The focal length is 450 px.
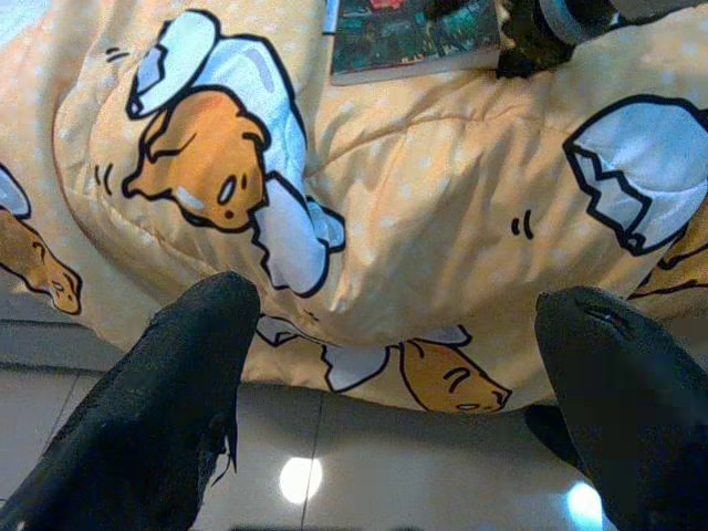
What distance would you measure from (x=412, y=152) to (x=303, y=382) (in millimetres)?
375

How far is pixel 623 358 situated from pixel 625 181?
311mm

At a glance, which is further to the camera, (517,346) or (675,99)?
(517,346)

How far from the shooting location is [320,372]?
0.606 m

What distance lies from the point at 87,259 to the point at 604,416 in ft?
1.630

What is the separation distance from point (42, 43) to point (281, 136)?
0.975ft

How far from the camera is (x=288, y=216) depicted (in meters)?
0.348

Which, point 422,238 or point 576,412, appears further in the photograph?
point 422,238

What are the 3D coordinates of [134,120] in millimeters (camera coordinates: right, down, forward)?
(-203, -132, 409)

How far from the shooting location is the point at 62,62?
44.0 centimetres

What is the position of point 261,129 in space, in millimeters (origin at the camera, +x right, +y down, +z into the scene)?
(-75, -105, 351)

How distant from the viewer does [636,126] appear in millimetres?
325

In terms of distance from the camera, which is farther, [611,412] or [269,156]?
[269,156]

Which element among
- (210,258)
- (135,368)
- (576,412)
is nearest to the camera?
(135,368)

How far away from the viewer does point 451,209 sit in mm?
352

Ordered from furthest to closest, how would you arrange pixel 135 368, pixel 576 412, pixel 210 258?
1. pixel 210 258
2. pixel 576 412
3. pixel 135 368

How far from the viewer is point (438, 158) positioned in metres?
0.346

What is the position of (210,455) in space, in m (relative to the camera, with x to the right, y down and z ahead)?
(-0.025, 0.032, 0.076)

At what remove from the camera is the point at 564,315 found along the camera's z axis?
0.299 ft

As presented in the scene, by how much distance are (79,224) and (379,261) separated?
1.019 ft

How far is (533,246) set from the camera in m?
0.360

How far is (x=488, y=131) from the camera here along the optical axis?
1.121 feet

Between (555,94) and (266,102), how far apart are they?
22.3cm
